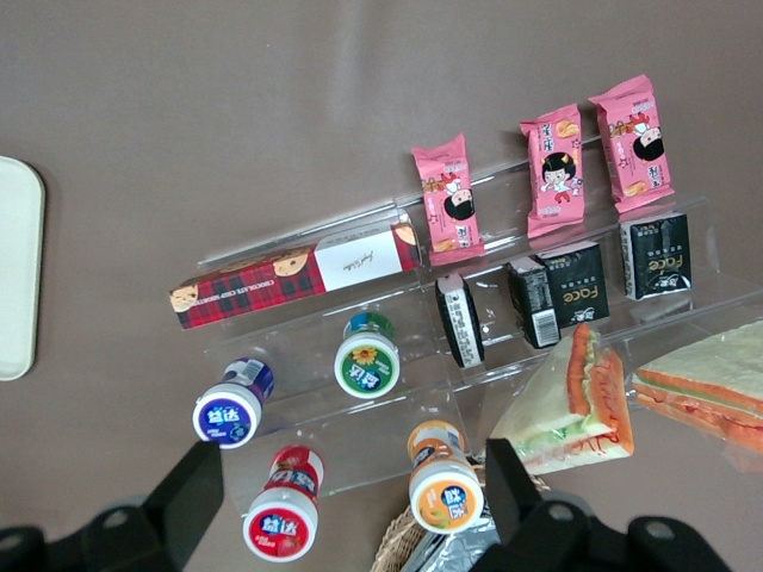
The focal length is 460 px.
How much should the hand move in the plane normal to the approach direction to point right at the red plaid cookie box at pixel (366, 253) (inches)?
It's 0.4 in left and 1.9 in up in the gripper's frame.
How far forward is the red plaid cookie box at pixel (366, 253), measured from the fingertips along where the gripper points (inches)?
Looks like 10.8 in.
